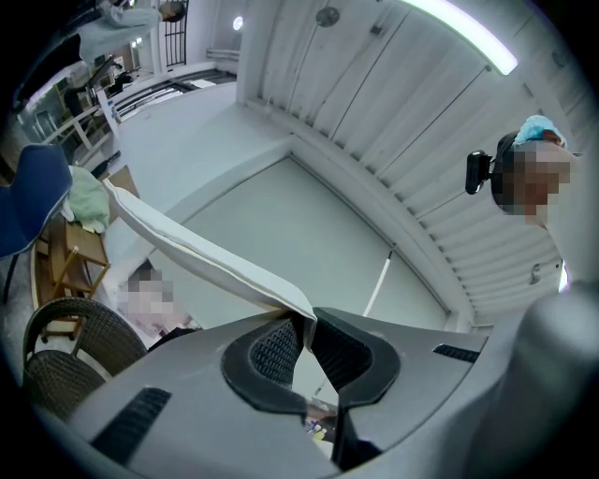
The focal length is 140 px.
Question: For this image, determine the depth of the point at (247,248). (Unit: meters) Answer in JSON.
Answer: {"estimate_m": 1.1}

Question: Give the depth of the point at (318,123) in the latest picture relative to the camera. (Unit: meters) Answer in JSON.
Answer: {"estimate_m": 1.4}

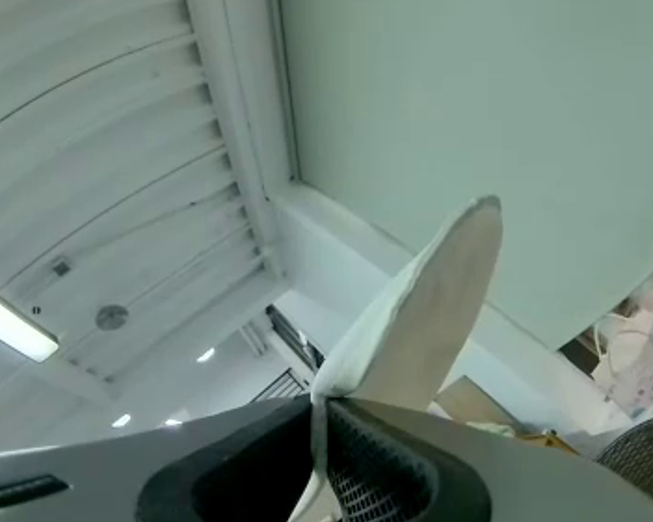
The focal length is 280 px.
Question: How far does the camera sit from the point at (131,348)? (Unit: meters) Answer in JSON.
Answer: {"estimate_m": 2.0}

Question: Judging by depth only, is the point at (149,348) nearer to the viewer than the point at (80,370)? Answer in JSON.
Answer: {"estimate": false}

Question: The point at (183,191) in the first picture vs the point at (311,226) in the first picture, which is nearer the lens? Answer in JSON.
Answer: {"estimate": "point at (183,191) in the first picture"}

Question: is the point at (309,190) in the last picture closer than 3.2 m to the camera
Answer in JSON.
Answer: {"estimate": true}

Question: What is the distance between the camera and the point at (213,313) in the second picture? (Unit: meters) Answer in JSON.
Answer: {"estimate_m": 2.4}

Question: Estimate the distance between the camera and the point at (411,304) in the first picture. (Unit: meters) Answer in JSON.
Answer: {"estimate_m": 1.3}

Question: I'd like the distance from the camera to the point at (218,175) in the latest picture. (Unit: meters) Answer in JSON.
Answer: {"estimate_m": 1.8}

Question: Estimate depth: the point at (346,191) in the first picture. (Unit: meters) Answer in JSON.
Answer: {"estimate_m": 1.5}

